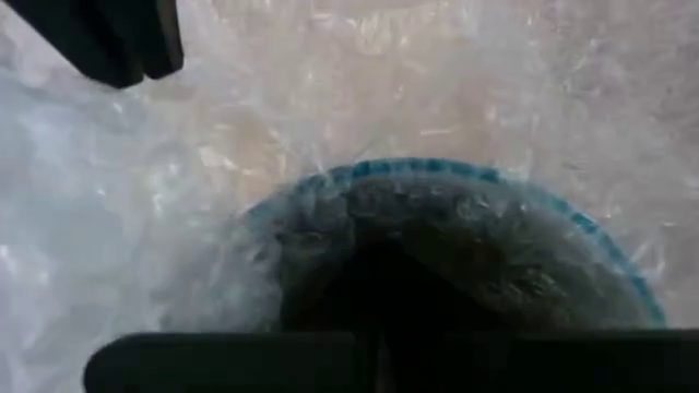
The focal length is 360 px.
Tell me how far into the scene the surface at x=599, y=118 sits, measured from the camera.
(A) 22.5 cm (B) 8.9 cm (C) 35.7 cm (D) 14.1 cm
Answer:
(D) 14.1 cm
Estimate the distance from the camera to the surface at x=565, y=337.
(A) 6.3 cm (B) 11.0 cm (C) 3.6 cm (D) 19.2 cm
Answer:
(C) 3.6 cm
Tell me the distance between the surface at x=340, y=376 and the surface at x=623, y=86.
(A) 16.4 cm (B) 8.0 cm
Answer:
(A) 16.4 cm
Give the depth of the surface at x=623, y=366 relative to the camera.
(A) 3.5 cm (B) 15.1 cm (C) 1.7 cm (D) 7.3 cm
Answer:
(A) 3.5 cm
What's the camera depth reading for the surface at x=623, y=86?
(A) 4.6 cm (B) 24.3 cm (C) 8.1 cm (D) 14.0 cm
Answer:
(D) 14.0 cm
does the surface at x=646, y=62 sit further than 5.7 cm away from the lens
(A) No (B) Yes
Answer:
(B) Yes
